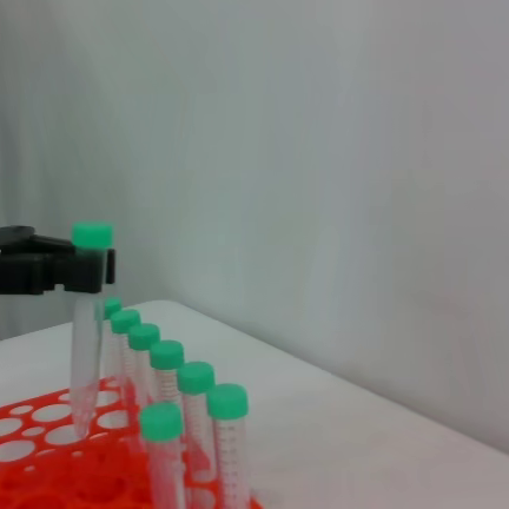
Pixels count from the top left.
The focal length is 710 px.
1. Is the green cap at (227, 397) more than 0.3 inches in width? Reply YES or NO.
YES
